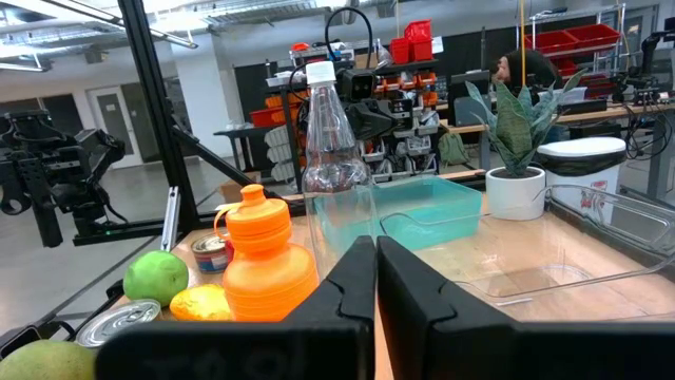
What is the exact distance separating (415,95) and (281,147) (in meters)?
1.163

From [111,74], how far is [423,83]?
425.1cm

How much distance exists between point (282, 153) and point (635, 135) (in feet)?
8.326

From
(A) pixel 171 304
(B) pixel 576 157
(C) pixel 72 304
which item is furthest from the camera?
(C) pixel 72 304

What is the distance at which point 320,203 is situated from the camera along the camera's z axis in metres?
0.394

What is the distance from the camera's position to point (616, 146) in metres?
1.774

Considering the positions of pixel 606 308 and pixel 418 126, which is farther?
pixel 418 126

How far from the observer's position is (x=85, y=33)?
424.7 centimetres

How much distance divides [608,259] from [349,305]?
518 millimetres

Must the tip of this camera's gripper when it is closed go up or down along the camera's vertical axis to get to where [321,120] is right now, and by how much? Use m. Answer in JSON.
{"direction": "up", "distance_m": 0.096}

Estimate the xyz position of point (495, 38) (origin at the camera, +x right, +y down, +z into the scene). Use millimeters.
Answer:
(1878, -1833, 4071)

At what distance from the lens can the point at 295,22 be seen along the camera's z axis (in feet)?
14.598

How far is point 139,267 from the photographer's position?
0.457 meters

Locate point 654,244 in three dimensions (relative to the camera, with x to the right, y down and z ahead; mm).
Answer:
(411, 68, 441)

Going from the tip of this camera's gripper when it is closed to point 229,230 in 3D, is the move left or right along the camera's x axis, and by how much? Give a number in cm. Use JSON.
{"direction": "left", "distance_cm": 9.0}

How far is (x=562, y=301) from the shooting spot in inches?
14.74

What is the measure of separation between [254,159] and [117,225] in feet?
9.232

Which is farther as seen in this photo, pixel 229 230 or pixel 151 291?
pixel 151 291

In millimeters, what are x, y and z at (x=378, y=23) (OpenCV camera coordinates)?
(554, -2338, 4752)

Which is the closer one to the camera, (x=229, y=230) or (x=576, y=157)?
(x=229, y=230)

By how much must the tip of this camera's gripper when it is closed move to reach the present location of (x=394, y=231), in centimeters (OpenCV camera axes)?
(7.7, 4.3, 42.0)

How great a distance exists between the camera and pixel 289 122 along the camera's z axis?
103.58 inches

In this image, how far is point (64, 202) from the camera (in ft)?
2.438

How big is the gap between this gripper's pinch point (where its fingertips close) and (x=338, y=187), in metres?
0.277

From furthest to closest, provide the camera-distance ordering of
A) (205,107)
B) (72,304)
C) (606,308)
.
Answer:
(205,107)
(72,304)
(606,308)

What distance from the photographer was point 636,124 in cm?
215.0

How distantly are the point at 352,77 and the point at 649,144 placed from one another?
2.780m
